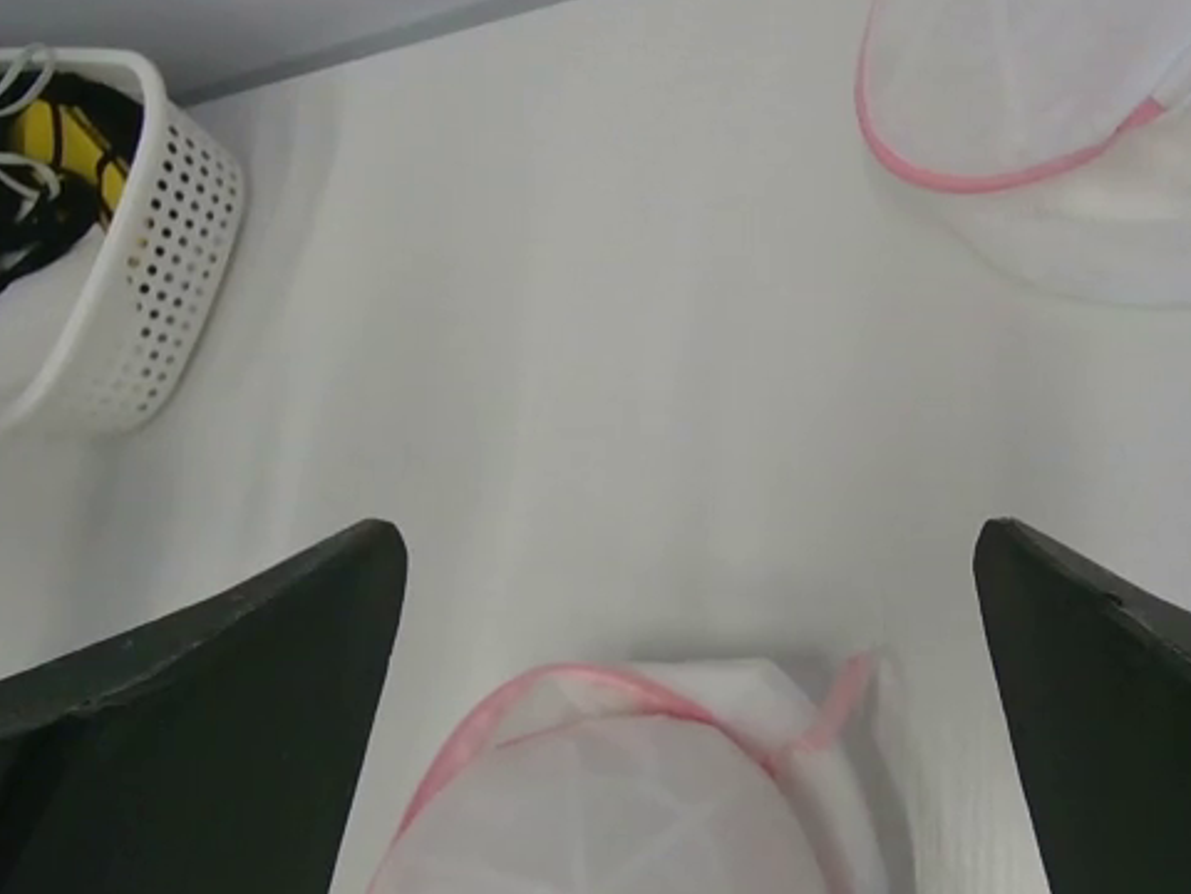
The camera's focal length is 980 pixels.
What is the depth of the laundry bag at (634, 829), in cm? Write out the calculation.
True size ≈ 16.2 cm
Edge pixels: (400, 829), (869, 829)
Size in the image = 869 − 400 = 469 px
Distance from the camera = focal length × true size / size in the image = 980 × 16.2 / 469 = 33.9 cm
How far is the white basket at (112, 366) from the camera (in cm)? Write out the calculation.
True size ≈ 19.8 cm
Edge pixels: (35, 430), (166, 97)
Size in the image = √((166 − 35)² + (430 − 97)²) = 358 px
Distance from the camera = focal length × true size / size in the image = 980 × 19.8 / 358 = 54.2 cm
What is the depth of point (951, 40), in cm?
32.4
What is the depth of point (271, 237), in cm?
59.5
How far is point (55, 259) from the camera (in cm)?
58.4
